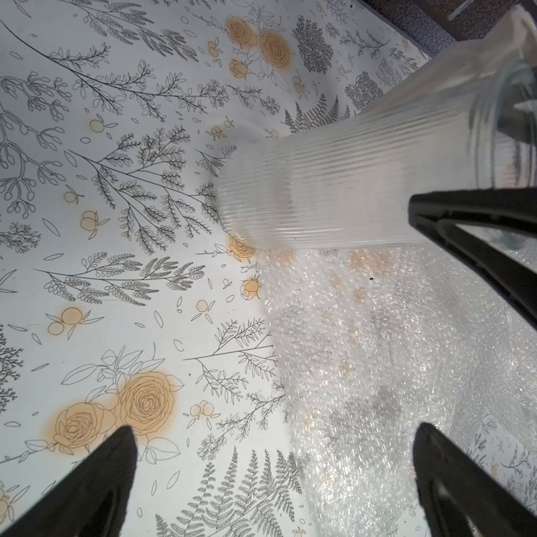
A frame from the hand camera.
Prompt: For a straight-on approach to the vase at 325,186, what lateral and vertical repositioning does the gripper need first?
(a) left by 34 millimeters, down by 45 millimeters
(b) right by 34 millimeters, up by 45 millimeters
(c) left by 34 millimeters, up by 45 millimeters
(d) right by 34 millimeters, down by 45 millimeters
Response: b

Prompt: Whether the bubble wrap at 395,372 is to the gripper's right.
(a) Yes
(b) No
Response: a

Prompt: From the fingertips, how far forward (along the gripper axis) is the bubble wrap at 395,372?
(a) 145 millimeters
(b) 209 millimeters
Response: b

